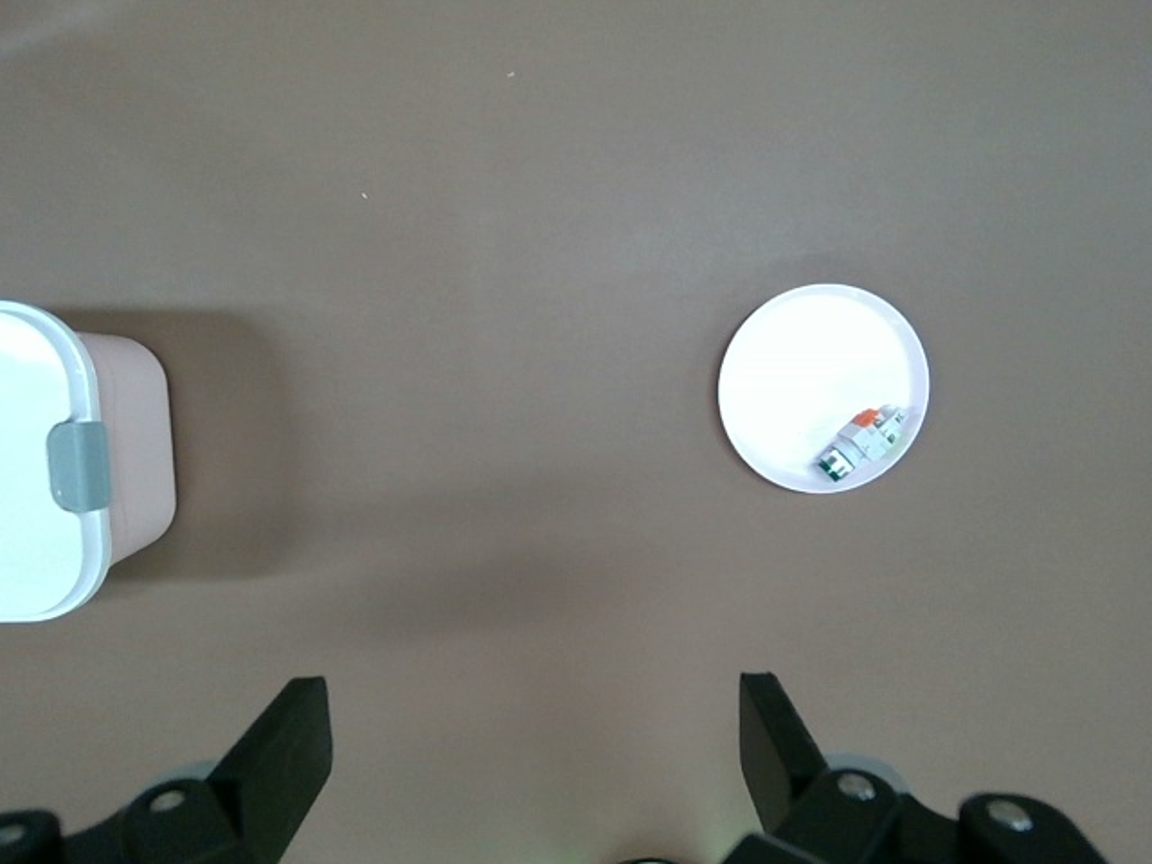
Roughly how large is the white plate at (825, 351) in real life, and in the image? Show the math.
Actual size: about 18.5 cm
Edges: (719, 388), (927, 388)
Size in pixels = 927 - 719 = 208 px
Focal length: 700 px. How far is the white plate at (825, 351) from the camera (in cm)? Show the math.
Distance = focal length * actual size / size in pixels = 700 * 18.5 / 208 = 62.3 cm
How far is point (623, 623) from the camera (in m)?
0.66
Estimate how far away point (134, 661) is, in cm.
68.3
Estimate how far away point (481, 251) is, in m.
0.62
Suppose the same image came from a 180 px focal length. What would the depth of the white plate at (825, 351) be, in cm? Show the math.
Distance = focal length * actual size / size in pixels = 180 * 18.5 / 208 = 16.0 cm
